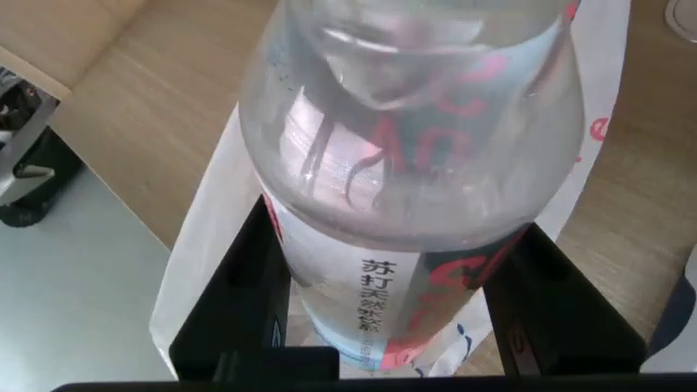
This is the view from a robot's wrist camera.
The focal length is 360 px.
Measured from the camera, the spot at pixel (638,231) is 0.231 m away.
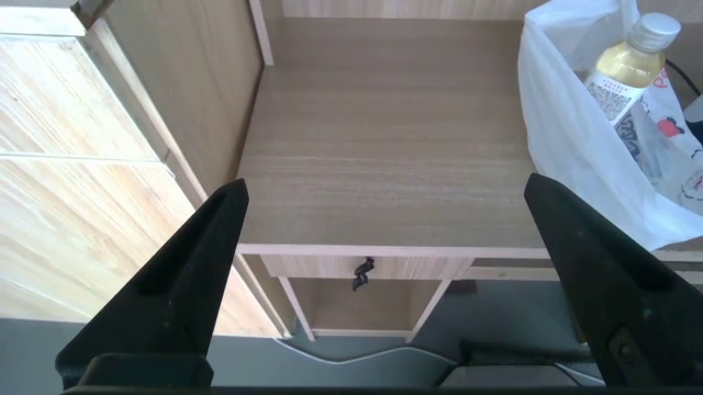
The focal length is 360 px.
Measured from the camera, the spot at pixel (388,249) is 0.430 m away.
